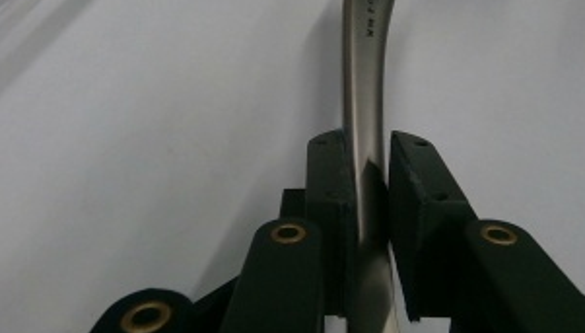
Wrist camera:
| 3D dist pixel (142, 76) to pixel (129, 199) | 4.7 centimetres |
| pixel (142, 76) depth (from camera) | 15.6 centimetres |
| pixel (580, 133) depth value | 14.8 centimetres |
